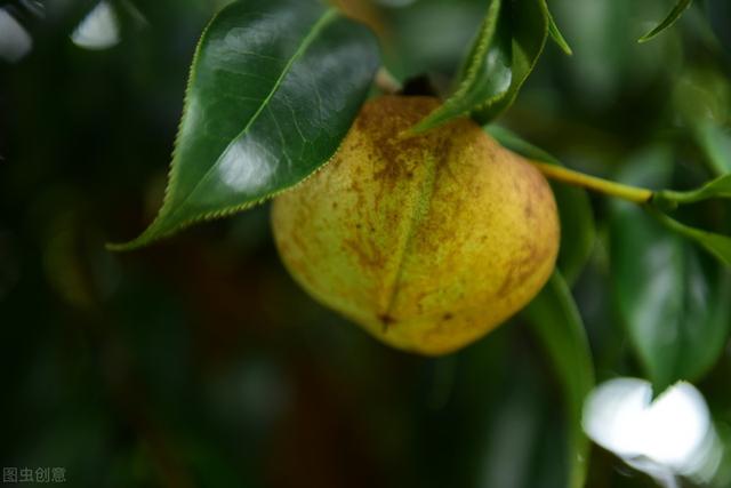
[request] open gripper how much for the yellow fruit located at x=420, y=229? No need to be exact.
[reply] 45 mm.
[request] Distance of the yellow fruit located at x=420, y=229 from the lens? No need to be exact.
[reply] 195 mm.
